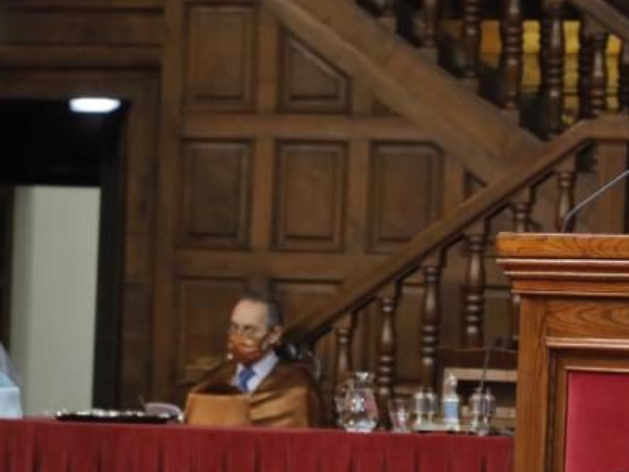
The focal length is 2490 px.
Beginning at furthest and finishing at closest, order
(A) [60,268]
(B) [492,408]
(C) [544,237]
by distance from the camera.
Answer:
(A) [60,268], (B) [492,408], (C) [544,237]

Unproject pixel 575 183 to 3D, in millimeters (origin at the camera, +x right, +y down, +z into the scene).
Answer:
(992, -201, 9472)

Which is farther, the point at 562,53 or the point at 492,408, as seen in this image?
the point at 562,53

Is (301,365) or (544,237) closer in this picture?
(544,237)

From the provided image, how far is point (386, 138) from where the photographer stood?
1051 centimetres

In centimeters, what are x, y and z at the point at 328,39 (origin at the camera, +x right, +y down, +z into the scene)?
(6, -83, 1059)

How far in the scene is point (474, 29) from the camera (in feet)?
34.2

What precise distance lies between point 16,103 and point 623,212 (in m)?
3.45

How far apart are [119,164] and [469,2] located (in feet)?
6.12

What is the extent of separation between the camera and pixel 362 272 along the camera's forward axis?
10329 millimetres

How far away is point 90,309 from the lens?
1543cm

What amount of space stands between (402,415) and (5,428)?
4.20 feet

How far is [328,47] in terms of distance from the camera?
1059 cm

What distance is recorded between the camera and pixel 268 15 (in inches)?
420

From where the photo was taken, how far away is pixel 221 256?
10.8m

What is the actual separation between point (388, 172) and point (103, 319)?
6.10 ft

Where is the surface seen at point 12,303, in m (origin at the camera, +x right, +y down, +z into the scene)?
(-1.78, 0.40, 14.67)

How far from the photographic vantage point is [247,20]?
10.7 metres

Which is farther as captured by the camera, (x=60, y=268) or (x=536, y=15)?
(x=60, y=268)

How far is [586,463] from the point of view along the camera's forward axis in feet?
16.6

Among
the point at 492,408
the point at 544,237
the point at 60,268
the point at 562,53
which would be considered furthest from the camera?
the point at 60,268

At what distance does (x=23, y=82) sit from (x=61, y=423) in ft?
11.5

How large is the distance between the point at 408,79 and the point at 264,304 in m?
1.86
